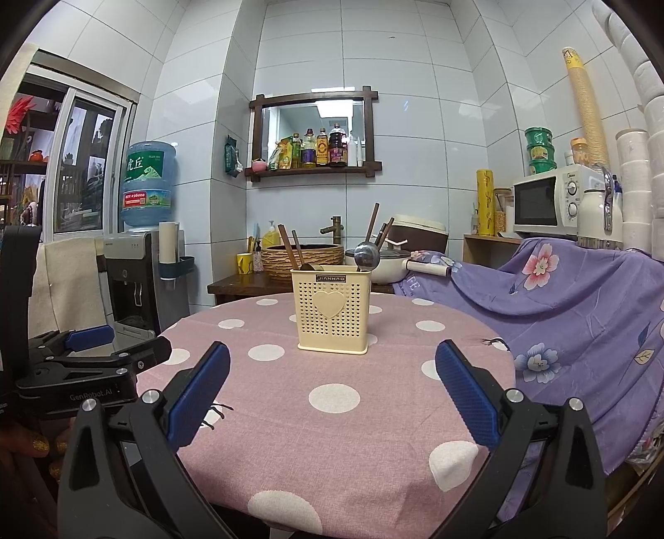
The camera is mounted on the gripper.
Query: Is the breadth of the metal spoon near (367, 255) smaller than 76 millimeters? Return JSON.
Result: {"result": true}
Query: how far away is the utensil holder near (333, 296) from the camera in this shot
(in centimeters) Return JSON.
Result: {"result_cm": 44.0}
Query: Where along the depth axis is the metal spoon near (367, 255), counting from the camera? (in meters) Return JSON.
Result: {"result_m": 0.428}
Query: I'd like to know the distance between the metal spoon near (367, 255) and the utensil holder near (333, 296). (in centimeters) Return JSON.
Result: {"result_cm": 9.2}
